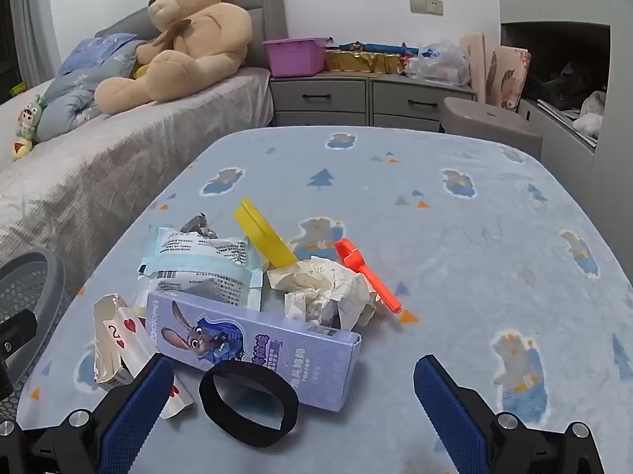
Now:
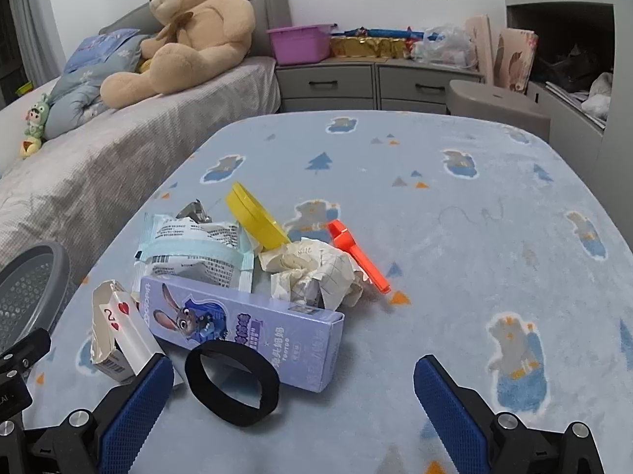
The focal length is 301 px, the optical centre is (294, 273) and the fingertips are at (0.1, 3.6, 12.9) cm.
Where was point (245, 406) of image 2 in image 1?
[262, 426]
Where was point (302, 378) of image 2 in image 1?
[322, 398]
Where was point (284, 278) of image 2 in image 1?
[300, 298]
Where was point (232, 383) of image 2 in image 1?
[246, 402]
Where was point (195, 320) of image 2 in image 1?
[208, 339]
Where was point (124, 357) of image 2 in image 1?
[131, 375]
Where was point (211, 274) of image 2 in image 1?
[220, 292]
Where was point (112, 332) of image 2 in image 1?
[117, 350]
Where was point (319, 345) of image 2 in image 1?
[340, 365]
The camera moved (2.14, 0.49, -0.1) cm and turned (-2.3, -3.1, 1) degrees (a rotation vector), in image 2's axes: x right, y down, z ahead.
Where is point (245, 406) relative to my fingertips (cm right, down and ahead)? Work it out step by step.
In image 1: (262, 426)
Lens distortion: large, but it has little effect on this depth
With the camera's turn undone = (262, 426) rotated by (2.3, 3.1, -1) degrees = (281, 411)
Shift in x = 281 − 245 = 36 px
Pixels from centre = 281 − 294 = -13 px
Depth = (focal length × move right − pixels from centre × move ahead) / shift = (301 × 2.14 − (-13) × (-0.1)) / 36 = (644.14 − 1.3) / 36 = 642.84 / 36 = 17.9 cm
Right of the camera ≈ -3.2 cm
Down from the camera ≈ 8.7 cm
Offset = (right, down, depth) − fingertips = (-3.2, 8.7, 17.9) − (0.1, 3.6, 12.9) = (-3.3, 5.1, 5.0) cm
Between the fingers? no
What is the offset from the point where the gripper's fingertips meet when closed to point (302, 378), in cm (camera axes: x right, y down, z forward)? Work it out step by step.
In image 1: (322, 398)
Lens distortion: small
With the camera's turn undone = (322, 398) rotated by (2.3, 3.1, -1) degrees = (340, 384)
Shift in x = 340 − 302 = 38 px
Pixels from centre = 340 − 294 = 46 px
Depth = (focal length × move right − pixels from centre × move ahead) / shift = (301 × 2.14 − 46 × (-0.1)) / 38 = (644.14 − (-4.6)) / 38 = 648.74 / 38 = 17.1 cm
Right of the camera ≈ 0.4 cm
Down from the camera ≈ 6.2 cm
Offset = (right, down, depth) − fingertips = (0.4, 6.2, 17.1) − (0.1, 3.6, 12.9) = (0.3, 2.6, 4.2) cm
Between the fingers? no
